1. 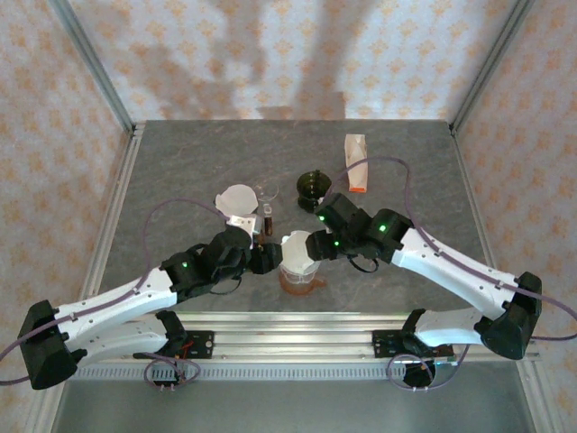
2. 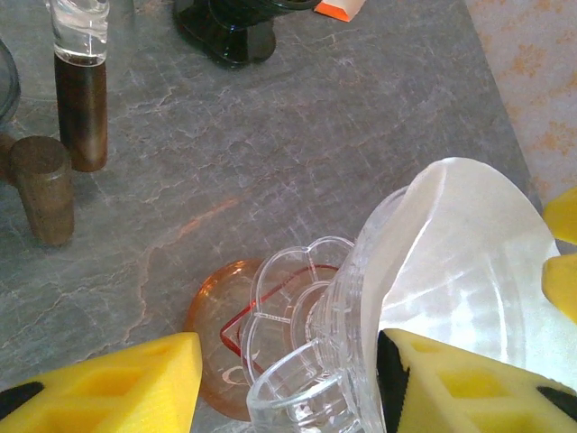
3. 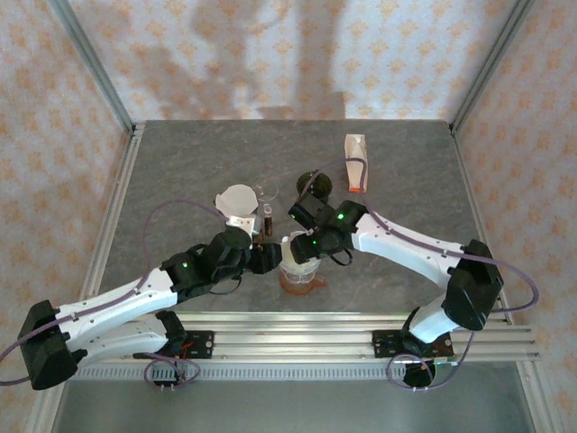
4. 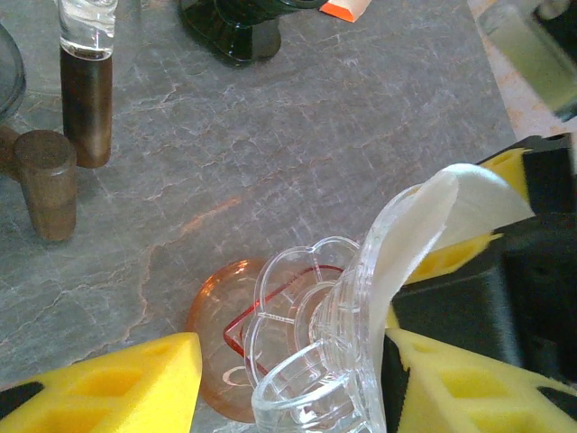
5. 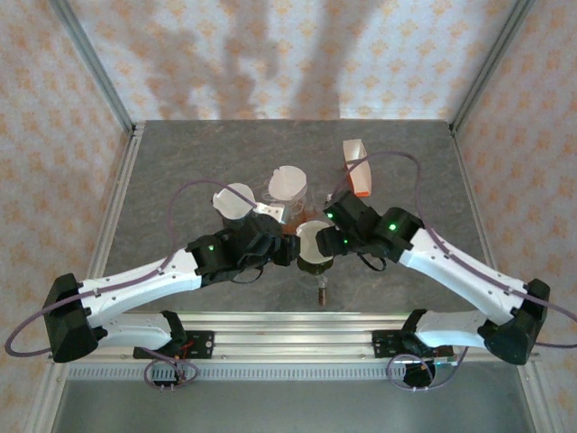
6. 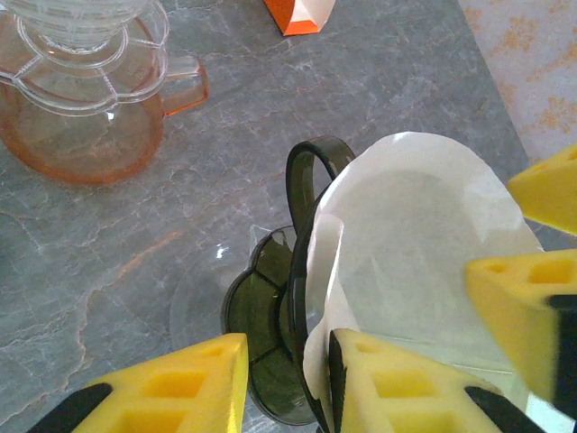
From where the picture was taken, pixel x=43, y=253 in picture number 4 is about 19.6 centimetres away.
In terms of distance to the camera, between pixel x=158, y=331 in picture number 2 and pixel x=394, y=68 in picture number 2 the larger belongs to pixel x=394, y=68 in picture number 2.
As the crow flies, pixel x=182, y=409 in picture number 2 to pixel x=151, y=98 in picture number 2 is 23.3 centimetres.
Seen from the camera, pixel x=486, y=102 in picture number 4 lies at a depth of 55.2 centimetres.
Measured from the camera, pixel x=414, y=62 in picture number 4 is 46.4 centimetres away.
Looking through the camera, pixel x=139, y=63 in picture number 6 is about 19.0 centimetres away.
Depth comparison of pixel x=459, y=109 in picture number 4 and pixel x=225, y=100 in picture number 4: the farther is pixel x=459, y=109 in picture number 4.
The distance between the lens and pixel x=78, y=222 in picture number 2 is 21.3 centimetres.
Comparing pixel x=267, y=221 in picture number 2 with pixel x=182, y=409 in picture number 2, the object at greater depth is pixel x=267, y=221 in picture number 2.
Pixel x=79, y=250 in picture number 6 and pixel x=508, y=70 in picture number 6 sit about 67.0 centimetres from each other.
